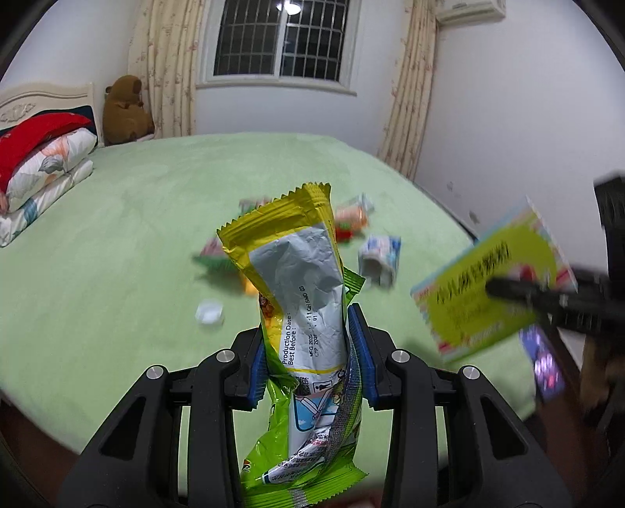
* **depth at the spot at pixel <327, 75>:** 6.5 ft
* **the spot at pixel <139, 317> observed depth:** 0.7 ft
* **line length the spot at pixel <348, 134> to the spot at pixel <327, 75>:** 2.3 ft
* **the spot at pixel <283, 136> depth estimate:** 4.3 ft
